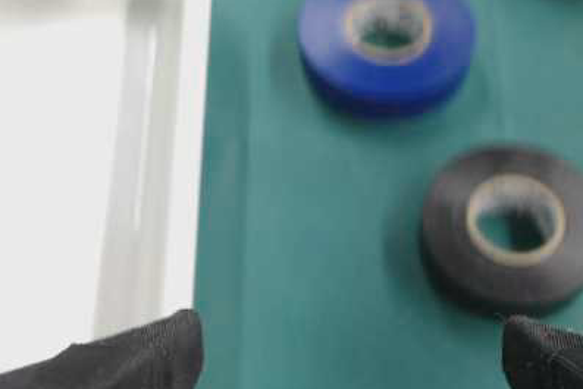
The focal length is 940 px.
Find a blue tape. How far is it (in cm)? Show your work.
Pixel: (357, 81)
Edges: (300, 39), (473, 39)
Size in pixels = 473 − 300 = 173 px
True size ≈ 7.2 cm
Depth = focal length × true size ÷ size in pixels = 940 × 7.2 ÷ 173 = 39.1 cm
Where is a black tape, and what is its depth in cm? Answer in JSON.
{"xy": [530, 282], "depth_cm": 33.9}
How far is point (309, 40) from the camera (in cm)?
38.7
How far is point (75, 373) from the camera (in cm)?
12.6
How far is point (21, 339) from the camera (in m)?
0.34
